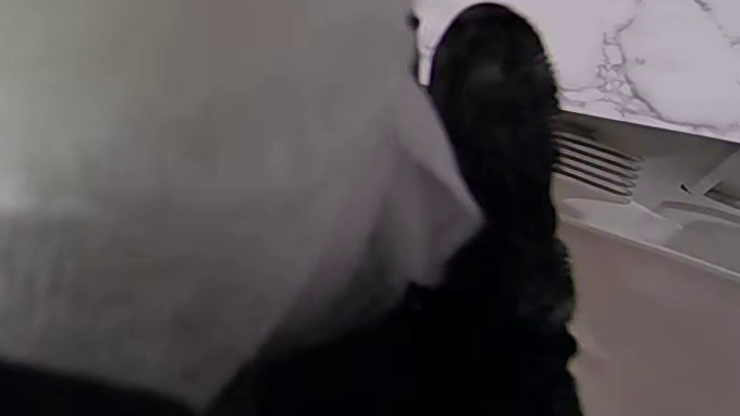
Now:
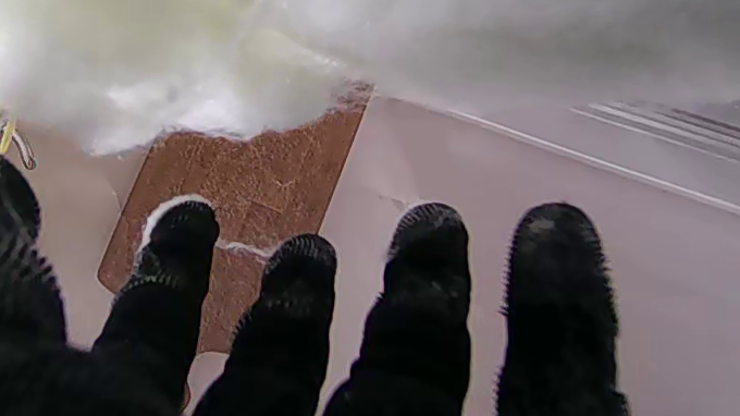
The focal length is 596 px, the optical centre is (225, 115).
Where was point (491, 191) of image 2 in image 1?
[687, 338]
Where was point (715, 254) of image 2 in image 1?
out of view
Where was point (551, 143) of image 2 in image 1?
out of view
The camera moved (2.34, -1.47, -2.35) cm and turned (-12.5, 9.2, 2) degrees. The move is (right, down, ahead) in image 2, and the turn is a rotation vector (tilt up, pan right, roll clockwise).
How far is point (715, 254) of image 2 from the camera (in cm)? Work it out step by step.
Same point in image 1: out of view, so can't triangulate
Depth by eye ≈ 39.8 cm
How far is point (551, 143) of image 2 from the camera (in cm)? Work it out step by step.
Same point in image 1: out of view, so can't triangulate
Depth by eye ≈ 43.3 cm
